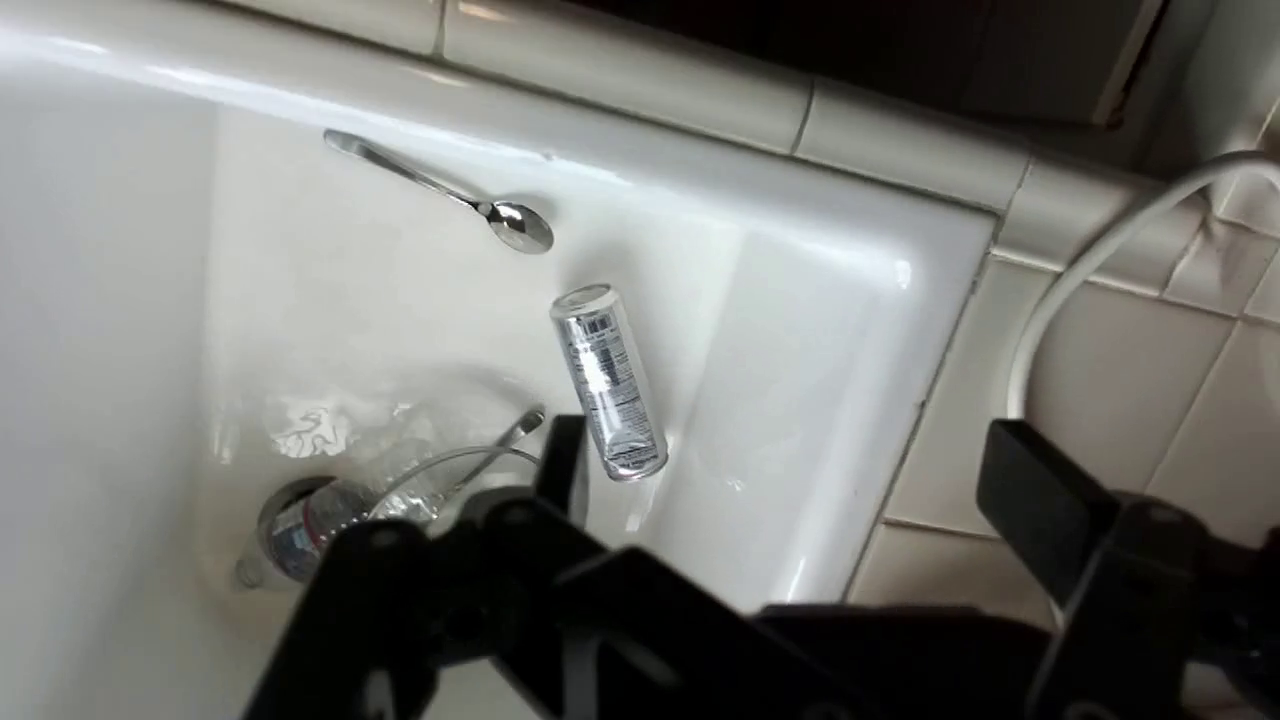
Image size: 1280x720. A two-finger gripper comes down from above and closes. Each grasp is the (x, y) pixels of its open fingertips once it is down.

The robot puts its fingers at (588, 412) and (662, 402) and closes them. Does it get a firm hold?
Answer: Yes

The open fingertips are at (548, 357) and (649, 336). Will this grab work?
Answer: Yes

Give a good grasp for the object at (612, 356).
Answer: [[565, 396], [658, 368]]

